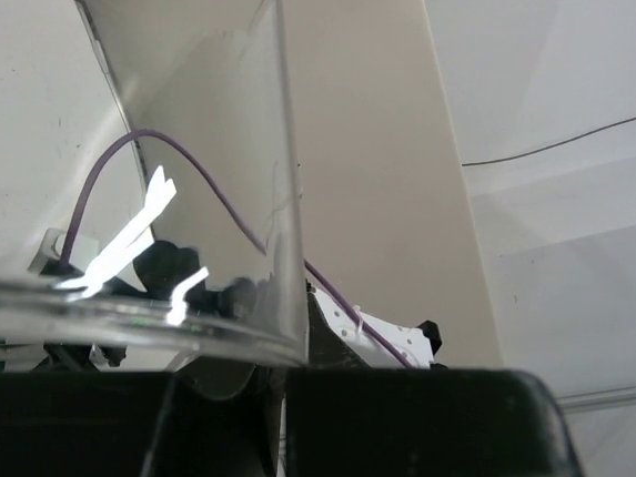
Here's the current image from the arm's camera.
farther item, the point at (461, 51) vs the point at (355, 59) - the point at (461, 51)
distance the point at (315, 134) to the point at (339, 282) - 29.9 centimeters
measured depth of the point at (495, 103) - 137.1 centimeters
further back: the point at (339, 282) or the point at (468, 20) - the point at (468, 20)
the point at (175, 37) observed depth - 84.8 centimeters
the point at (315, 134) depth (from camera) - 84.0 centimeters
